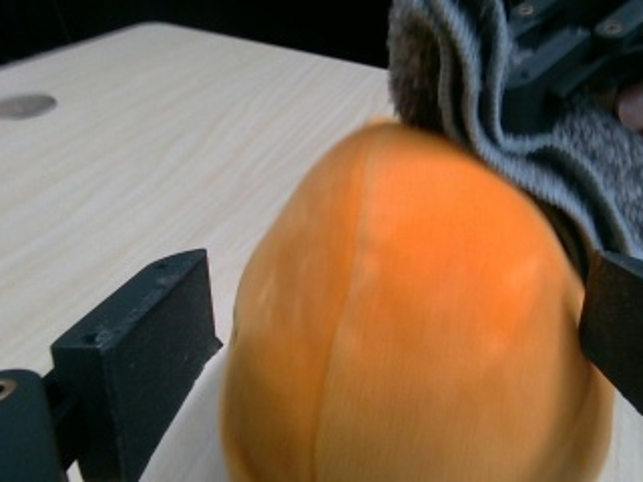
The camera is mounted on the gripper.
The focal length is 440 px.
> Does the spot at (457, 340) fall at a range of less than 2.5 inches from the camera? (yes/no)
No.
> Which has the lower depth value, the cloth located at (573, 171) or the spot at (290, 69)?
That would be the cloth located at (573, 171).
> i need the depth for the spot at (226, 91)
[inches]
Around 16.5 inches.
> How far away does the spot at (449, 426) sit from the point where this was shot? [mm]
Roughly 88 millimeters.
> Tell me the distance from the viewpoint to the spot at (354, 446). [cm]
About 8.9 centimeters from the camera.
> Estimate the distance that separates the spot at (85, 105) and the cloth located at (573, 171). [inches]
Close to 15.4 inches.
